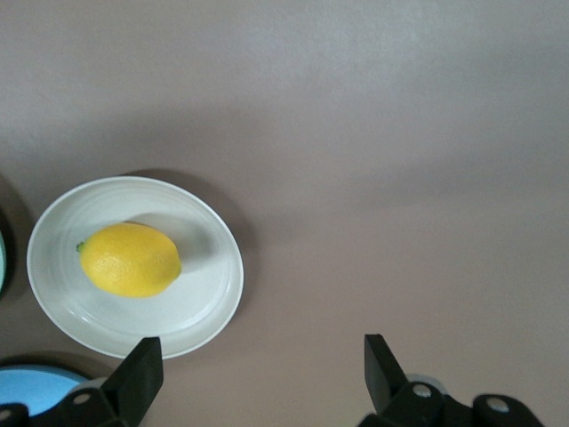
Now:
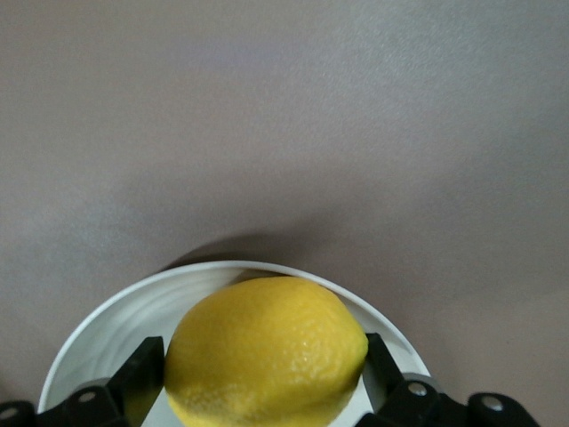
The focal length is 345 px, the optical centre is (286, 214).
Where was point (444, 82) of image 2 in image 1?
[303, 115]
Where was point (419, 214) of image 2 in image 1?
[274, 175]
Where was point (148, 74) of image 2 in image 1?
[156, 57]
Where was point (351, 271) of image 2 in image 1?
[234, 193]
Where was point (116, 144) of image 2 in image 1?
[127, 88]
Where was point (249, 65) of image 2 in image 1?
[211, 73]
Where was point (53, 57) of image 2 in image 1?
[104, 28]
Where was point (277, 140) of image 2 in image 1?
[215, 116]
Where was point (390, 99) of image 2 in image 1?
[276, 115]
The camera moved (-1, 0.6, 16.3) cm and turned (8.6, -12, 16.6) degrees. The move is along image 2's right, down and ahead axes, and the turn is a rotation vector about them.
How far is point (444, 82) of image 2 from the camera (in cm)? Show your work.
Same point in image 1: (303, 115)
Lens distortion: small
With the camera's turn undone = (303, 115) rotated by (-8.6, 12, -16.6) degrees = (353, 156)
Disparity in x = 353 - 444 = -91 px
Pixels from centre = 353 - 286 = 67 px
Depth = (focal length · move right - pixels from centre · move ahead) / disparity = (345 · (-1) - 67 · 16.3) / (-91) = (-345 - 1092.1) / (-91) = -1437.1 / (-91) = 15.8 cm
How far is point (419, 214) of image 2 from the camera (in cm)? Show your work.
Same point in image 1: (274, 175)
Lens distortion: small
With the camera's turn undone = (274, 175) rotated by (-8.6, 12, -16.6) degrees = (343, 221)
Disparity in x = 343 - 419 = -76 px
Pixels from centre = 343 - 286 = 57 px
Depth = (focal length · move right - pixels from centre · move ahead) / disparity = (345 · (-1) - 57 · 16.3) / (-76) = (-345 - 929.1) / (-76) = -1274.1 / (-76) = 16.8 cm
